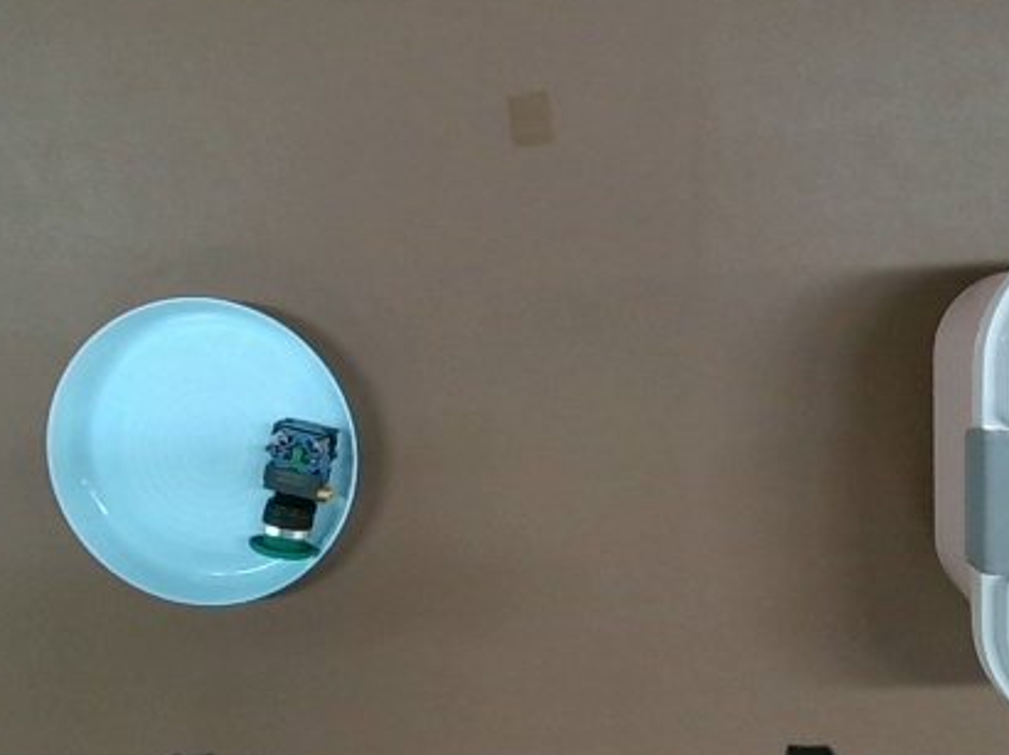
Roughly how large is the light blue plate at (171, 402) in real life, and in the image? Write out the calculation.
Actual size: about 18.4 cm
Edge pixels: (47, 451), (353, 451)
Size in pixels = 353 - 47 = 306 px
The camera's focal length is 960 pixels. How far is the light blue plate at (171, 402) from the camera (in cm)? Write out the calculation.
Distance from the camera = focal length * actual size / size in pixels = 960 * 18.4 / 306 = 57.7 cm
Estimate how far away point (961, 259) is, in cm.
55.4
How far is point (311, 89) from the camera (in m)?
0.55
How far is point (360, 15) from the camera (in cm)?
54.3
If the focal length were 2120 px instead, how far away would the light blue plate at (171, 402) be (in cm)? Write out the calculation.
Distance from the camera = focal length * actual size / size in pixels = 2120 * 18.4 / 306 = 127.5 cm
